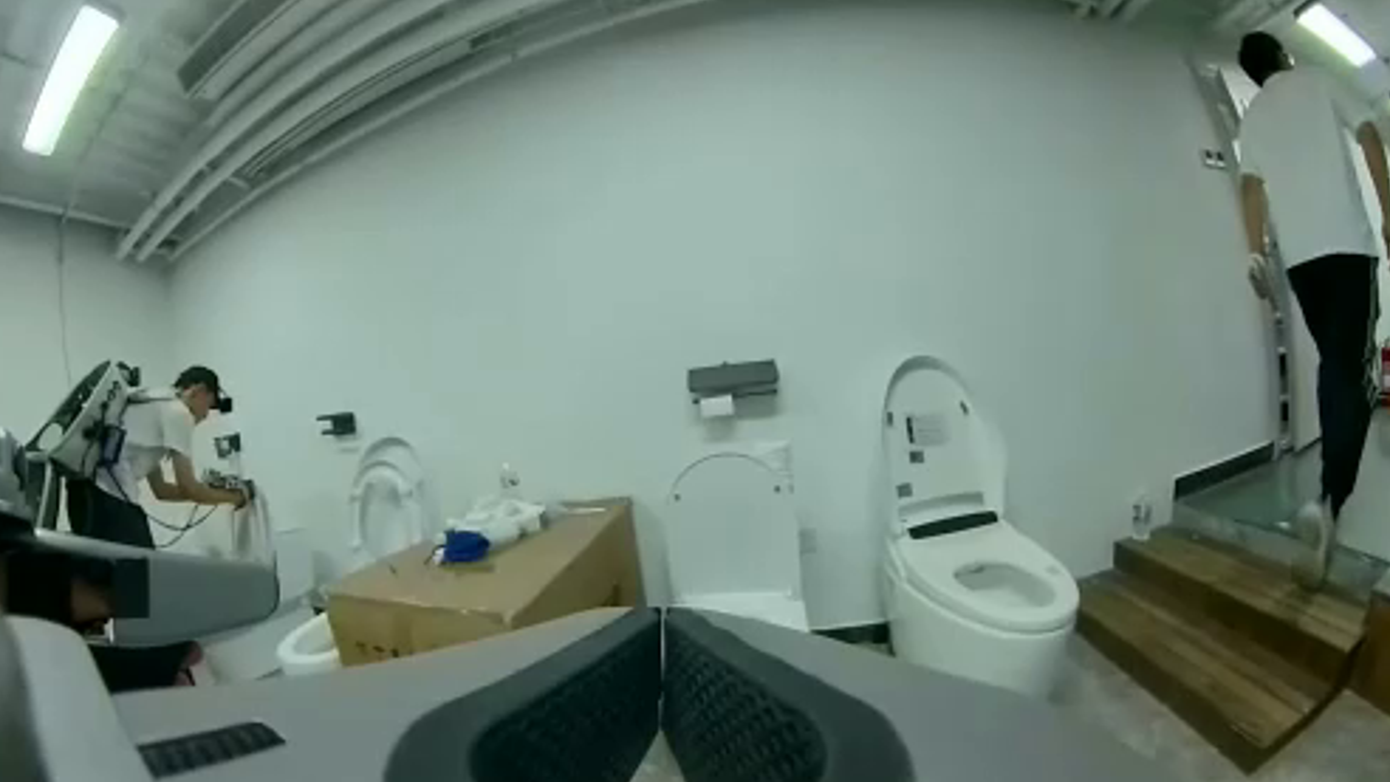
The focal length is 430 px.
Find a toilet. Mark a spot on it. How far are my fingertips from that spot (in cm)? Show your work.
Where the fingertips would meet: pixel (639, 601), depth ≈ 10.7 cm
Toilet: pixel (733, 537), depth ≈ 112.4 cm
Ahead = object depth - fingertip depth = 112.4 - 10.7 = 101.7 cm
Right of the fingertips ≈ 19.0 cm
Down from the fingertips ≈ 32.0 cm
Straight-line distance = sqrt(ahead^2 + right^2 + down^2) = sqrt(101.7^2 + 19.0^2 + 32.0^2) = 108.3 cm
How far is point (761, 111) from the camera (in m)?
1.347
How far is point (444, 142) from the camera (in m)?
1.566
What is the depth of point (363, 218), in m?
1.658
